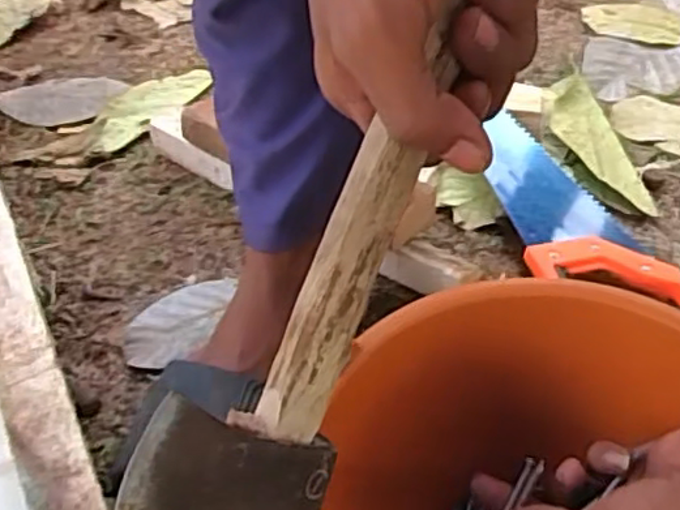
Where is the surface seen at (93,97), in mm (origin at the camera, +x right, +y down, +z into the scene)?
(-274, -177, 862)

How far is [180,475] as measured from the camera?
0.236 meters

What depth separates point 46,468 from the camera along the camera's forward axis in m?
0.451

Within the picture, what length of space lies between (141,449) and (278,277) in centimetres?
30.0

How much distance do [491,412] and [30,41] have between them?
795mm

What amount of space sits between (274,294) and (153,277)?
7.53 inches

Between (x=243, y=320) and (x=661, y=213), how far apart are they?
16.44 inches

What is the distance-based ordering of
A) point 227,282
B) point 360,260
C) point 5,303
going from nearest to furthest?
point 360,260 < point 5,303 < point 227,282

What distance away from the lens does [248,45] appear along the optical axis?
435 mm

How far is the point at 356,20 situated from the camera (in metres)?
0.220

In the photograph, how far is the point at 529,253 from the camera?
0.632m

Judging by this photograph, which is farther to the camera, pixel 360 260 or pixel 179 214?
pixel 179 214

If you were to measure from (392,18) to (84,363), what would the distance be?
48.1 cm

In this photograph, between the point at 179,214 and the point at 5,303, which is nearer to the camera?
the point at 5,303

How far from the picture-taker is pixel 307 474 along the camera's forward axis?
0.873ft

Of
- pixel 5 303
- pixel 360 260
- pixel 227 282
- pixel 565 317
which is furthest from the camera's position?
pixel 227 282

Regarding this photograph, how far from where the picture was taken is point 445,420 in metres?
0.488

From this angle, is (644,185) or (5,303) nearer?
(5,303)

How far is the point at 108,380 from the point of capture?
1.984ft

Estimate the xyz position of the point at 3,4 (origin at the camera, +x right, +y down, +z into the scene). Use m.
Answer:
(-0.429, -0.320, 0.982)

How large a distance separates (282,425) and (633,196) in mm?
555

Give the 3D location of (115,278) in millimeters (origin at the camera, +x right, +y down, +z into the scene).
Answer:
(-194, 19, 680)

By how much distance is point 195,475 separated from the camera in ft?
0.784
